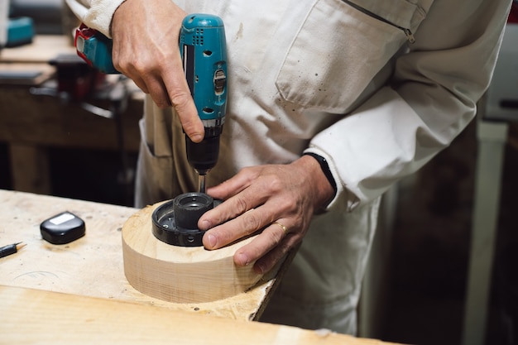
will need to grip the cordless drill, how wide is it The span of the cordless drill from edge to edge is 19.9 cm.
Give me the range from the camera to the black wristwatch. Looking through the camera, the black wristwatch is about 110.2 cm away.
